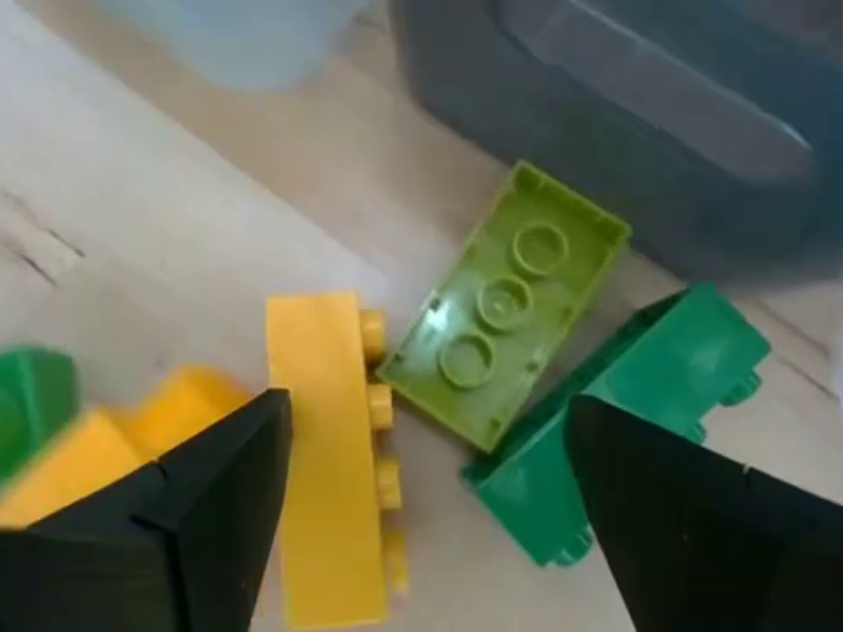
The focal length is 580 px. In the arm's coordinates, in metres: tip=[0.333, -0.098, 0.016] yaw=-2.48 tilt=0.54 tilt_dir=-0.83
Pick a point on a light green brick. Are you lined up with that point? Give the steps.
Light green brick: pixel (513, 302)
Spot straight below the gripper: (429, 417)
Gap right in the picture ≈ 0.019 m
Gap up in the picture ≈ 0.027 m
Picture right, in the arm's axes = (cos(yaw), sin(yaw)) = (cos(-2.48), sin(-2.48)) = (-0.789, -0.614)
Picture up, in the arm's axes = (-sin(yaw), cos(yaw)) = (0.614, -0.789)
Move = gap right * picture right + gap up * picture up = 0.019 * (-0.789, -0.614) + 0.027 * (0.614, -0.789) = (0.002, -0.033) m
Goal = tip + move = (0.333, -0.098) + (0.002, -0.033) = (0.335, -0.131) m
Length of the move = sqrt(0.002^2 + (-0.033)^2) = 0.033 m
Lined up (within 0.02 m)? 0.033 >= 0.02, so no
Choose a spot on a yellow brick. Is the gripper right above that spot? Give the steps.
Yellow brick: pixel (327, 460)
Spot straight below the gripper: (429, 417)
Gap right in the picture ≈ -0.020 m
Gap up in the picture ≈ -0.008 m
Picture right, in the arm's axes = (cos(yaw), sin(yaw)) = (cos(-2.48), sin(-2.48)) = (-0.789, -0.614)
Picture up, in the arm's axes = (-sin(yaw), cos(yaw)) = (0.614, -0.789)
Move = gap right * picture right + gap up * picture up = -0.020 * (-0.789, -0.614) + (-0.008) * (0.614, -0.789) = (0.011, 0.019) m
Goal = tip + move = (0.333, -0.098) + (0.011, 0.019) = (0.344, -0.079) m
Length of the move = sqrt(0.011^2 + 0.019^2) = 0.022 m
Lined up (within 0.02 m)? 0.022 >= 0.02, so no
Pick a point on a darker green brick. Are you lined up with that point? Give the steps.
Darker green brick: pixel (645, 380)
Spot straight below the gripper: (429, 417)
Gap right in the picture ≈ 0.041 m
Gap up in the picture ≈ 0.007 m
Picture right, in the arm's axes = (cos(yaw), sin(yaw)) = (cos(-2.48), sin(-2.48)) = (-0.789, -0.614)
Picture up, in the arm's axes = (-sin(yaw), cos(yaw)) = (0.614, -0.789)
Move = gap right * picture right + gap up * picture up = 0.041 * (-0.789, -0.614) + 0.007 * (0.614, -0.789) = (-0.028, -0.031) m
Goal = tip + move = (0.333, -0.098) + (-0.028, -0.031) = (0.305, -0.129) m
Length of the move = sqrt((-0.028)^2 + (-0.031)^2) = 0.042 m
Lined up (within 0.02 m)? 0.042 >= 0.02, so no
